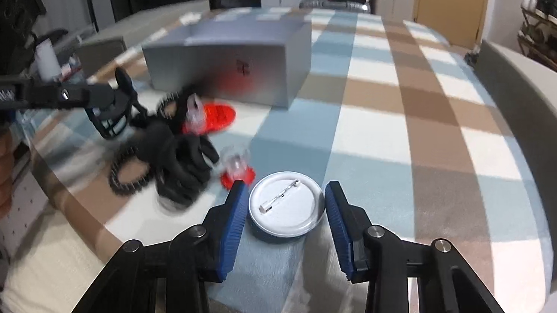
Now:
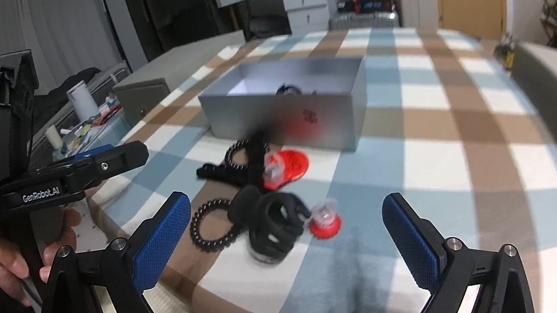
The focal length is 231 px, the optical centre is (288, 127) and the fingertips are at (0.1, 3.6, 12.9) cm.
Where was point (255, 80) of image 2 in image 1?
[200, 36]
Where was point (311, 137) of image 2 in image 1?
[243, 92]
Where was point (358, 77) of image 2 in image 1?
[299, 35]
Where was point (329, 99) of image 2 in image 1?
[262, 50]
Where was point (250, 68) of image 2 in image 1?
[200, 26]
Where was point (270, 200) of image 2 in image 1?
[178, 136]
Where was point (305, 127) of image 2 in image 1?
[237, 80]
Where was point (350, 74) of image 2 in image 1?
[290, 29]
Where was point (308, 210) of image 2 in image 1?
[217, 154]
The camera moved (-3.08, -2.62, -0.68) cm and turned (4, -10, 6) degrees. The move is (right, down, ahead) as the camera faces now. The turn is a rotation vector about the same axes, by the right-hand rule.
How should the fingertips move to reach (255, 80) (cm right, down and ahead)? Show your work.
Match in image 1: (200, 36)
Lens distortion: too large to triangulate
Depth by eye ≈ 33.5 cm
Right of the camera ≈ -4.9 cm
Down from the camera ≈ -7.0 cm
From the fingertips = (right, down, depth) − fingertips = (-4.9, -7.0, 33.5) − (0.1, 3.6, 12.9) = (-5.0, -10.6, 20.6) cm
Between the fingers? no
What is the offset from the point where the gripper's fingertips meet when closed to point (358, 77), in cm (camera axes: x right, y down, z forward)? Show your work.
Match in image 1: (299, 35)
Lens distortion: too large to triangulate
Depth by eye ≈ 21.2 cm
Right of the camera ≈ 6.8 cm
Down from the camera ≈ -4.8 cm
From the fingertips = (right, down, depth) − fingertips = (6.8, -4.8, 21.2) − (0.1, 3.6, 12.9) = (6.7, -8.4, 8.3) cm
Between the fingers? no
